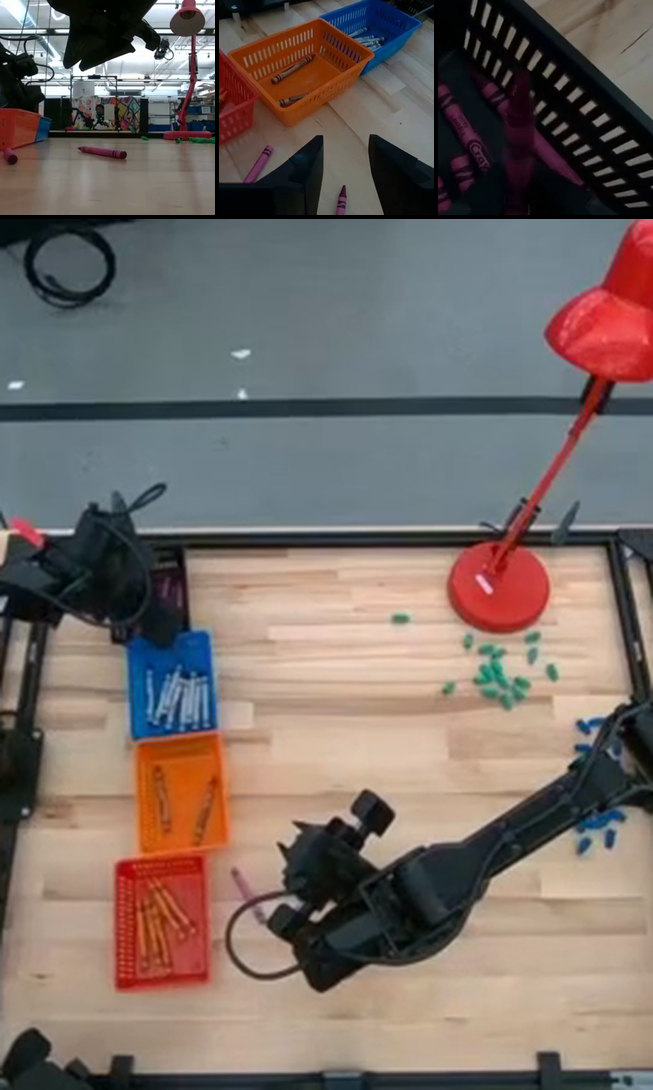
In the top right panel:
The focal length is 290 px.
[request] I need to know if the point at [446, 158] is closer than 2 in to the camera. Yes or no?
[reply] No.
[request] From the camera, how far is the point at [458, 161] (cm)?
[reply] 12.7 cm.
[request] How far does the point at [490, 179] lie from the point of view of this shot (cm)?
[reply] 8.3 cm.
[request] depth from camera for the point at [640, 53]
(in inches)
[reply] 7.0 in.
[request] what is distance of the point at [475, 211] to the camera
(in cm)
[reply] 6.3 cm.
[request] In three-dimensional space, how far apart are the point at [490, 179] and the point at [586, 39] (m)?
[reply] 0.114 m.
